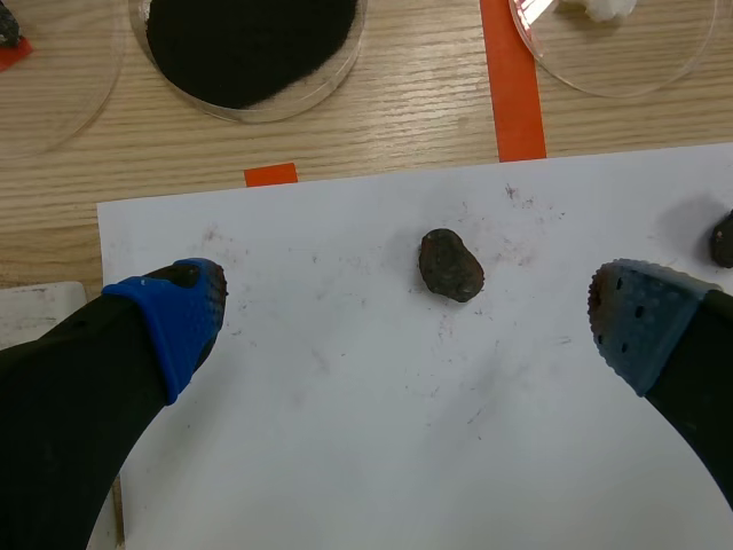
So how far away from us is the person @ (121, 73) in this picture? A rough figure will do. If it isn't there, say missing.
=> missing
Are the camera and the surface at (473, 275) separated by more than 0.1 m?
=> yes
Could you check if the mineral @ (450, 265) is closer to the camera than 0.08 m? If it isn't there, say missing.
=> no
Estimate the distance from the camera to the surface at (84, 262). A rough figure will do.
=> 0.17 m
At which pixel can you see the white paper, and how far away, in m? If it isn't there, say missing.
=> (344, 437), 0.18 m
